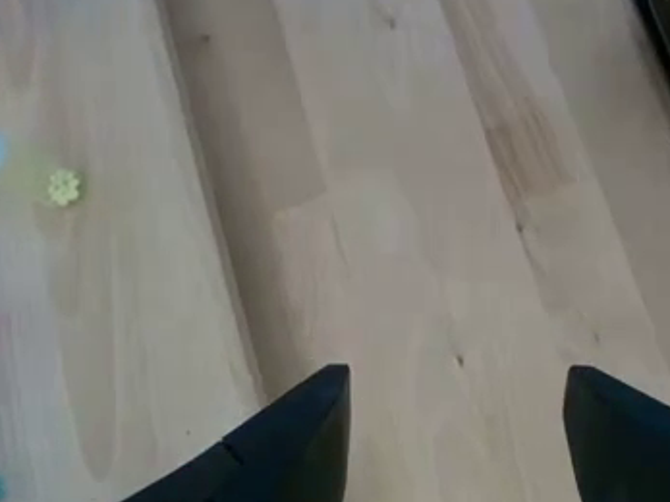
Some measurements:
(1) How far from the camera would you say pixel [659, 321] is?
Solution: About 0.290 meters.
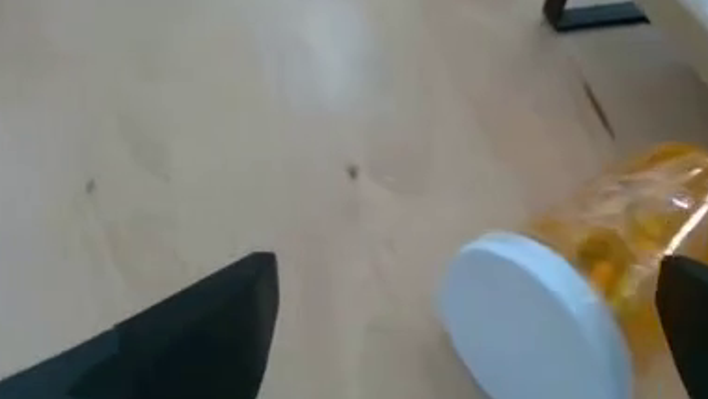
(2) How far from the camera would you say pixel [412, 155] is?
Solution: About 0.182 meters.
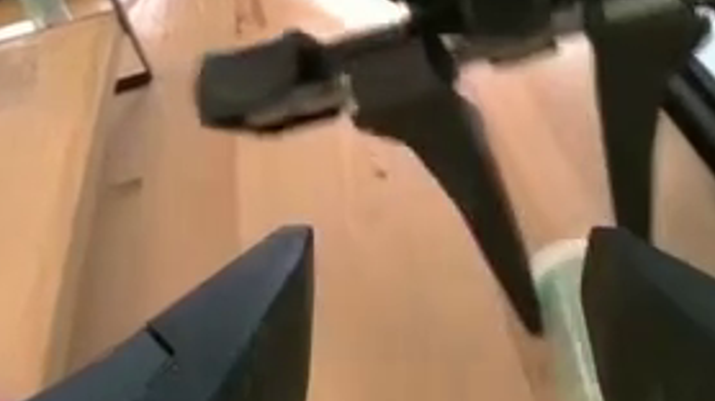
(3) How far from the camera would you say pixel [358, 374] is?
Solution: About 0.288 meters.
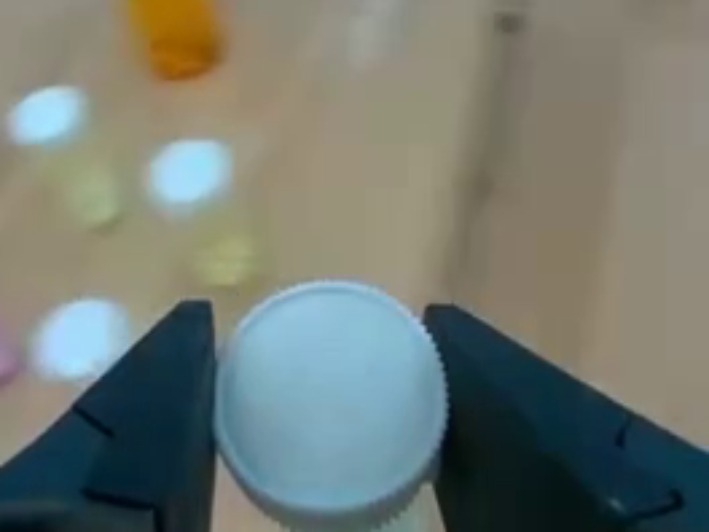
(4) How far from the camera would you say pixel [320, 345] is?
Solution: About 0.099 meters.
